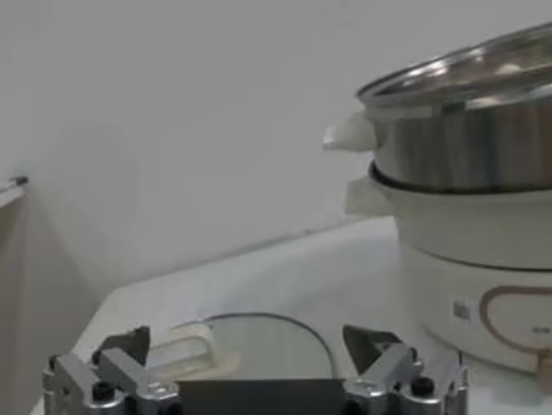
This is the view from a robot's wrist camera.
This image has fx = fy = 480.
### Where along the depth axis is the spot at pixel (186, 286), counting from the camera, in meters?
Somewhere near 0.708 meters.

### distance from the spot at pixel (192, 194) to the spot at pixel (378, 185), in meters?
roughly 0.408 meters

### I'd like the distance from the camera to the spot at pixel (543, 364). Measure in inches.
About 13.0 inches from the camera.

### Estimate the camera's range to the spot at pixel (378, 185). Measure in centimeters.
Depth: 41.4 centimeters.

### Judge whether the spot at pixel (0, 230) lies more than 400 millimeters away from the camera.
Yes

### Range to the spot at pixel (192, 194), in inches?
It's about 29.9 inches away.

